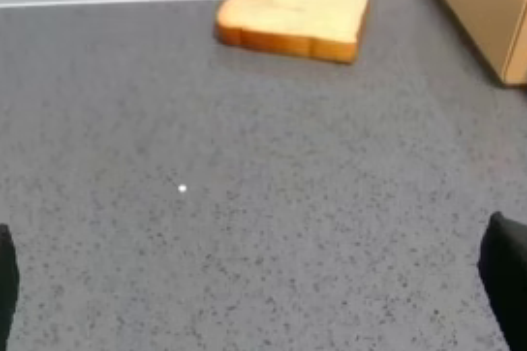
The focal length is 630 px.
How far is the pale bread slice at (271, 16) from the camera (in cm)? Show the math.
Physical size: about 12.9 cm
Opposite edges: (220, 9), (358, 28)
Size in pixels = sqrt((358 - 220)^2 + (28 - 9)^2) = 139 px
Depth = focal length * physical size / size in pixels = 630 * 12.9 / 139 = 58.5 cm
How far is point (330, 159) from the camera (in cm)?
44.5
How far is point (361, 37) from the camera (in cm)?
56.8
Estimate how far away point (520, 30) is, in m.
0.47
